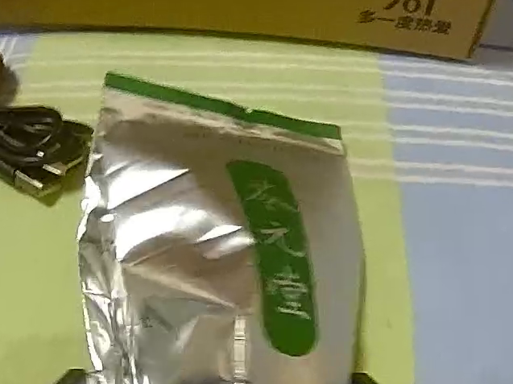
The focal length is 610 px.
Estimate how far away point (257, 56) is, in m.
0.233
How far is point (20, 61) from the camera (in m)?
0.236
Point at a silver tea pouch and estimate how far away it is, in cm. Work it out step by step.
Position in the image: (217, 237)
Edges: (84, 312), (357, 320)
Size in the image = sqrt((357 - 84)**2 + (320 - 312)**2) = 273 px
True size ~ 6.2 cm
Depth = focal length * true size / size in the image = 610 * 6.2 / 273 = 13.9 cm
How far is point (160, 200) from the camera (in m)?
0.134
